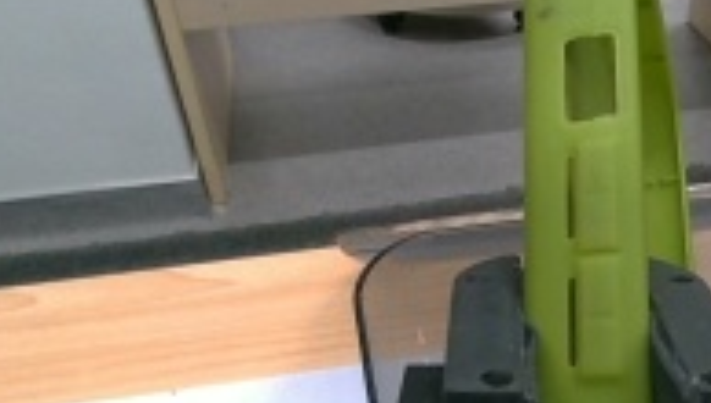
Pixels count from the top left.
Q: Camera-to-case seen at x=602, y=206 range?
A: approx. 0.09 metres
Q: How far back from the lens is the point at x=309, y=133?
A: approx. 1.71 metres
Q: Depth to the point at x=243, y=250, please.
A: approx. 1.41 metres
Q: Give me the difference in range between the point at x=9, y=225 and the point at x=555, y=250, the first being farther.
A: approx. 1.39 metres
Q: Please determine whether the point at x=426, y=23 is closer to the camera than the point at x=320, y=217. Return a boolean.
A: false
